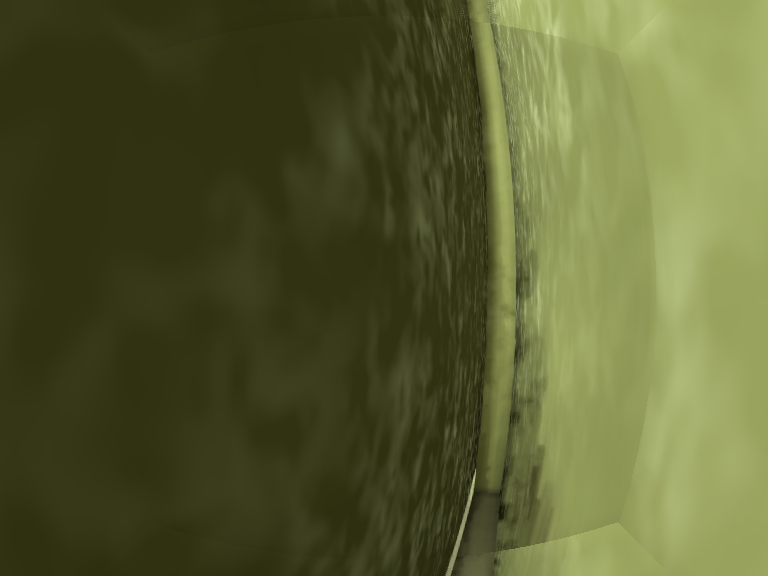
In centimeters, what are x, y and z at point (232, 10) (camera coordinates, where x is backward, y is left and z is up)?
(-5.7, 3.5, 6.4)

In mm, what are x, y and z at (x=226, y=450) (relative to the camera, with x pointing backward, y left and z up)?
(-63, 34, -35)

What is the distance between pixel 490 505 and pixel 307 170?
123.1cm

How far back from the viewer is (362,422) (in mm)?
133

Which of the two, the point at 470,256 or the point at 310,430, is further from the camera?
the point at 470,256

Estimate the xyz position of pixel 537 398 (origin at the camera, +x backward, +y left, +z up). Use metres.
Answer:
(-0.362, -0.178, -0.128)

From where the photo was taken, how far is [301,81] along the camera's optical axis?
3.44 inches

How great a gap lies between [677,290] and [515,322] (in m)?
1.130

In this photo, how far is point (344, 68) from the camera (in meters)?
0.113

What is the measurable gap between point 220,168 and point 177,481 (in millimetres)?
62

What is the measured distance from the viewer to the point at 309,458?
0.094 metres

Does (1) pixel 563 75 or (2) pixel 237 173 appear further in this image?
(1) pixel 563 75

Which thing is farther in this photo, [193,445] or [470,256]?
[470,256]

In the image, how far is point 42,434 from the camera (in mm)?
27

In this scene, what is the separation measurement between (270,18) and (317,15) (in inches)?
1.21

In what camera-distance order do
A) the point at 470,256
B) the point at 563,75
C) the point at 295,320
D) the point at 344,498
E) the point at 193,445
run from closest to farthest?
the point at 193,445
the point at 295,320
the point at 344,498
the point at 563,75
the point at 470,256

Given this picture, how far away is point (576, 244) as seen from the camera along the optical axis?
189 millimetres

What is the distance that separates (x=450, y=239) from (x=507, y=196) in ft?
3.197

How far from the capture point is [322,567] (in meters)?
0.096

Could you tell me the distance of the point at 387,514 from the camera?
0.539 ft

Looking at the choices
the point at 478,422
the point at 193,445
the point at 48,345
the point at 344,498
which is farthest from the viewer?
the point at 478,422

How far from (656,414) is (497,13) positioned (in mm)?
955

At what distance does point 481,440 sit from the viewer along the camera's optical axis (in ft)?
3.653
